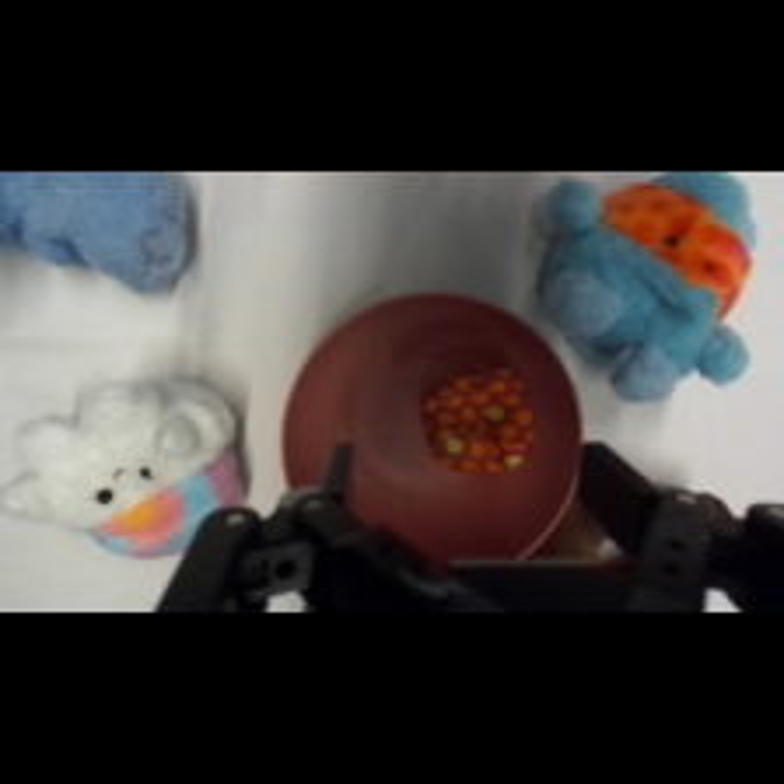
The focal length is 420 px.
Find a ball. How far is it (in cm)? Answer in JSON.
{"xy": [481, 421], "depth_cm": 29.2}
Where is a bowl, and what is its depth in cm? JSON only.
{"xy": [351, 393], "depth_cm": 28.9}
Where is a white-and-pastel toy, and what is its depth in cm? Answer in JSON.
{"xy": [124, 463], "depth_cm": 25.0}
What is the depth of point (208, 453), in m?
0.256
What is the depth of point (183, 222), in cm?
25.4
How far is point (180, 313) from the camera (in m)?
0.288
